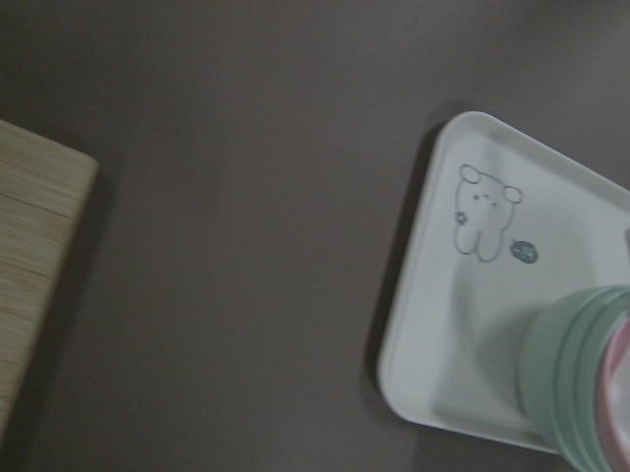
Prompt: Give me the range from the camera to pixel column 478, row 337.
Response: Approximately 33.5 centimeters.

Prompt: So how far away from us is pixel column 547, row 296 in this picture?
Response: Pixel column 547, row 296 sits about 35.7 centimeters away.

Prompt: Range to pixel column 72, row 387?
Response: Around 25.2 centimeters.

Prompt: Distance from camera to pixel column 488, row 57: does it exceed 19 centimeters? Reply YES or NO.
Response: YES

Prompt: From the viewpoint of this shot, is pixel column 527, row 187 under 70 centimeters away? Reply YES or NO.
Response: YES

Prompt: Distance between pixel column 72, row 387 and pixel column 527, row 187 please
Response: roughly 33.7 centimeters

